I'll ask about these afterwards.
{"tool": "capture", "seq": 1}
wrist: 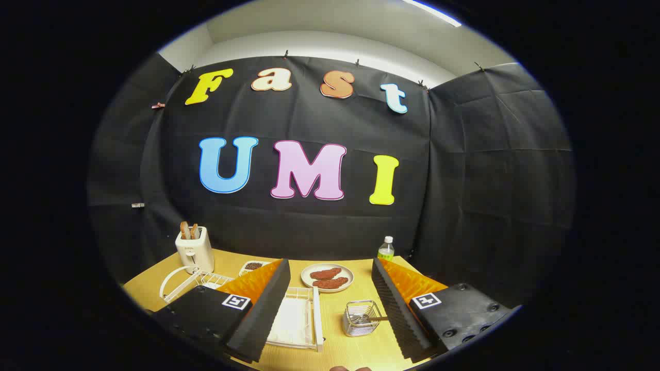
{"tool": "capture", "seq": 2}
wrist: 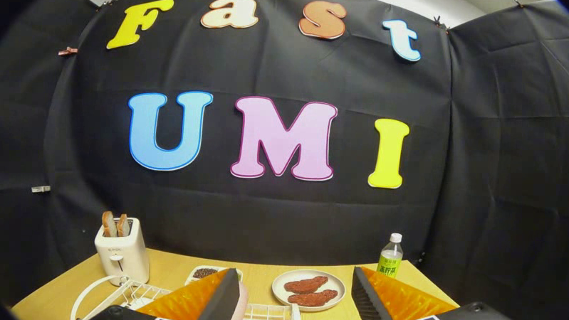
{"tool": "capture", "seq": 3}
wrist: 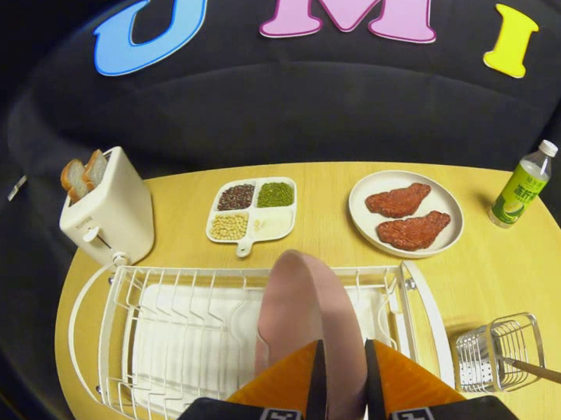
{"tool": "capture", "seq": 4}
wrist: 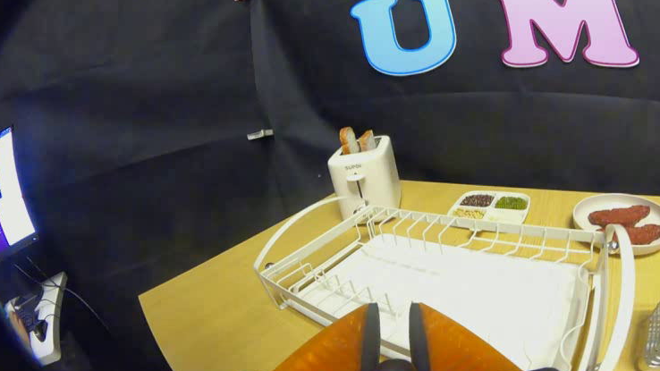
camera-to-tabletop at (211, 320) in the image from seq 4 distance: 418 mm.
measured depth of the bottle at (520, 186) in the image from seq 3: 280 mm.
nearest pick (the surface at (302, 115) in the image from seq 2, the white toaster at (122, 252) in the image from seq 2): The white toaster at (122, 252) in the image from seq 2.
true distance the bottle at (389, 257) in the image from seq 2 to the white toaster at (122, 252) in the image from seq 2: 689 mm.
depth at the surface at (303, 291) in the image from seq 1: 474 mm.
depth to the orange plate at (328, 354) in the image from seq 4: 94 mm.
